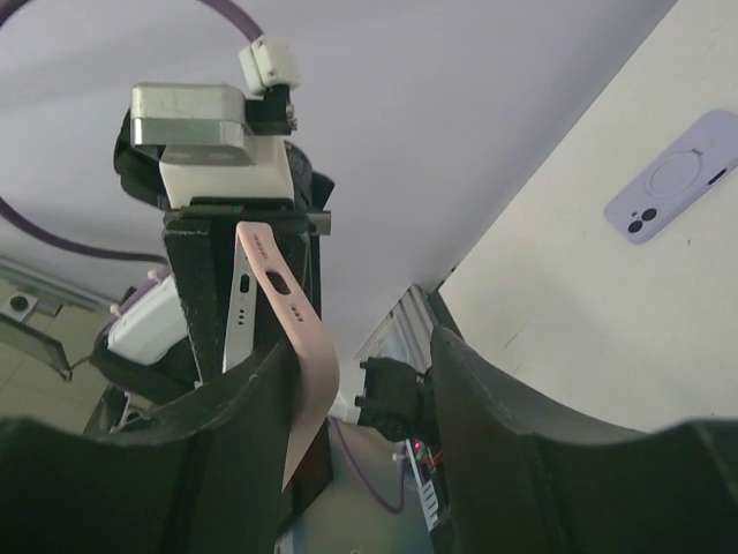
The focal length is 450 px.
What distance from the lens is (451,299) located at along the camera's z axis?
729 mm

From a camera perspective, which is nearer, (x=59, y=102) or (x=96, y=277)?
(x=59, y=102)

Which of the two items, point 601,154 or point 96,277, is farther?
point 96,277

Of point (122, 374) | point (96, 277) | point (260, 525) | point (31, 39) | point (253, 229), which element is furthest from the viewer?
point (96, 277)

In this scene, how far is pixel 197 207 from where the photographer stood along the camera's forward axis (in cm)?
20.7

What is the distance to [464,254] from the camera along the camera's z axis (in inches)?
33.50

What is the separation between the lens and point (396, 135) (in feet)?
2.355

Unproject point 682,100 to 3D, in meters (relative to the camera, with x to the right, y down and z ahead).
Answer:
(0.355, -0.208, 0.508)

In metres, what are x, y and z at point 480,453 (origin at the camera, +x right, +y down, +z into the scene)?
(0.020, 0.031, 0.081)

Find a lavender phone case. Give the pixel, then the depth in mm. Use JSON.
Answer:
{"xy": [669, 191], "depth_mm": 464}

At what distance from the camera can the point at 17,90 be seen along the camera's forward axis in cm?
60.1

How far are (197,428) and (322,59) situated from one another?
0.666 meters

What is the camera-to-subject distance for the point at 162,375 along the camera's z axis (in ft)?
1.575

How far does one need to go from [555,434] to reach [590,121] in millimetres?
673

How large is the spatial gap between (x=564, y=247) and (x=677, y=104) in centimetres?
20.1

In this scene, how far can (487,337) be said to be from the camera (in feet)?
2.031

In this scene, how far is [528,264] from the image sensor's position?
0.610m

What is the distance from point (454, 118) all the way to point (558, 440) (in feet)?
2.387
